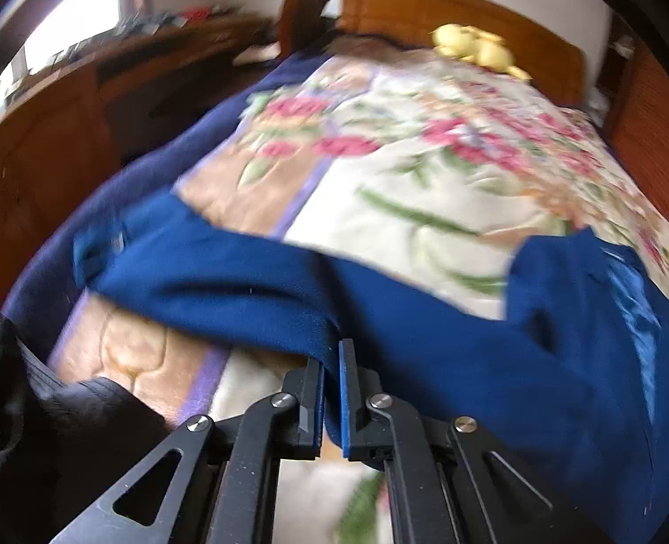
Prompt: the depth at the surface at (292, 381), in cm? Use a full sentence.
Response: The surface at (292, 381) is at a depth of 9 cm.

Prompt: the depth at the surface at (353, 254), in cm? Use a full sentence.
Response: The surface at (353, 254) is at a depth of 21 cm.

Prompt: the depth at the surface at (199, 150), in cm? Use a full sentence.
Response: The surface at (199, 150) is at a depth of 30 cm.

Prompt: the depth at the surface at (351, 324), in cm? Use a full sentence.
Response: The surface at (351, 324) is at a depth of 15 cm.

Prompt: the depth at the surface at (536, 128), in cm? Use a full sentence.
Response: The surface at (536, 128) is at a depth of 55 cm.

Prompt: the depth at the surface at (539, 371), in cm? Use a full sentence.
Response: The surface at (539, 371) is at a depth of 12 cm.

